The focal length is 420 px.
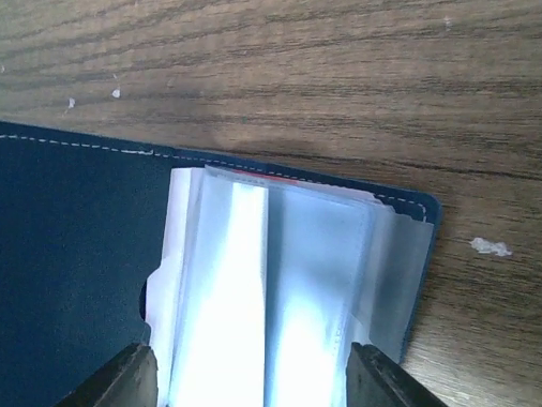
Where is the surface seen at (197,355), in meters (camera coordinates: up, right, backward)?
(-0.053, -0.026, -0.144)

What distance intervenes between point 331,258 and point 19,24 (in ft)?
0.712

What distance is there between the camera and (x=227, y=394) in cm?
13.8

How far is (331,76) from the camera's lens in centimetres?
13.6

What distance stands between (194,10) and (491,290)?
0.464 feet

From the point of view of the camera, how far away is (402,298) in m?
0.122

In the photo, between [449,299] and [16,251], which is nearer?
[16,251]

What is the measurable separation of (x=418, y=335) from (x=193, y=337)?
0.074 m

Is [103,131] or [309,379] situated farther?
[103,131]

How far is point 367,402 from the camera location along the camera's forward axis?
7.8 cm

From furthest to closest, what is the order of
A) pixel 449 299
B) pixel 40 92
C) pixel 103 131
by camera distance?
pixel 40 92
pixel 103 131
pixel 449 299

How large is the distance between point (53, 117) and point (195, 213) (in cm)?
12.1

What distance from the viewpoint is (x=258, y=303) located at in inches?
5.13

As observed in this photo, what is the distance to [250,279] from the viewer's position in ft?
0.430

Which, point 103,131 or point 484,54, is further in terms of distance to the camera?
point 103,131

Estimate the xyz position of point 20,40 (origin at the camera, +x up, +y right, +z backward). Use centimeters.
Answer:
(9.0, -13.7, -22.2)

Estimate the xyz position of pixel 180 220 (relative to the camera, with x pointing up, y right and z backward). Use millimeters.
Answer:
(-6, -31, -141)

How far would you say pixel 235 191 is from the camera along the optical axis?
131 millimetres

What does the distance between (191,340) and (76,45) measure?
151 millimetres

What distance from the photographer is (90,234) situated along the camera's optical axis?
0.382 ft

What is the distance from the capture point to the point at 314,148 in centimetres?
14.0

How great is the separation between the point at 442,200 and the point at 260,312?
2.48 inches

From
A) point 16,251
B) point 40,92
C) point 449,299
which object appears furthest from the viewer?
point 40,92
